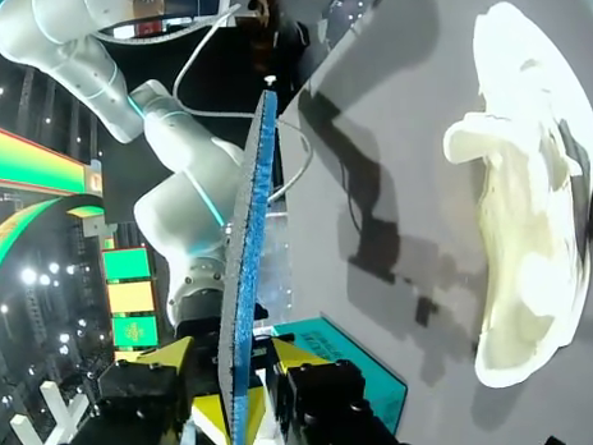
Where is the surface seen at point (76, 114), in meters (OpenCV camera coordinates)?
(-5.225, -2.874, 4.638)

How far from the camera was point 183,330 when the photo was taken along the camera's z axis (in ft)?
0.653

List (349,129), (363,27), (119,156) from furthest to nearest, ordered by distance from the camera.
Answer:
(119,156), (349,129), (363,27)

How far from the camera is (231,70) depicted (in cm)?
228.2

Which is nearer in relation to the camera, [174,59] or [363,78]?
[363,78]

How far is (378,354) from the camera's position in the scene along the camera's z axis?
0.442 meters

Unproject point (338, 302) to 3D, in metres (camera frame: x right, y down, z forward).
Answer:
(0.100, 0.181, 0.604)

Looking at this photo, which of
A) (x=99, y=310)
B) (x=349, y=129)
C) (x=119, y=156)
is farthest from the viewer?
(x=99, y=310)

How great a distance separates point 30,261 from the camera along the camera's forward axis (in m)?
3.212

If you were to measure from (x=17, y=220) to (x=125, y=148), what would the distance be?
344.3 centimetres

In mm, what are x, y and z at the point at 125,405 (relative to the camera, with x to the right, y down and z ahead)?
(-47, 54, 54)

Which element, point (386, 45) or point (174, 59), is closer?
point (386, 45)

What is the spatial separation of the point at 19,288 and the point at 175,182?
5523mm

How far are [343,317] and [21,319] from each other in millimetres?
5687

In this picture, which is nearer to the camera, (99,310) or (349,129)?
(349,129)

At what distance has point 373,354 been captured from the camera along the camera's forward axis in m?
0.457

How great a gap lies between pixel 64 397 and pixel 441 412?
7.008 metres

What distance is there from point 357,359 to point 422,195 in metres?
0.318

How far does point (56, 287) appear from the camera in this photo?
13.140ft

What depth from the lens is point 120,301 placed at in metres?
5.763

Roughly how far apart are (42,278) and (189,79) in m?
4.980

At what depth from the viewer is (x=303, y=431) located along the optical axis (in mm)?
60

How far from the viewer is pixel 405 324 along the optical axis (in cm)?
37.7
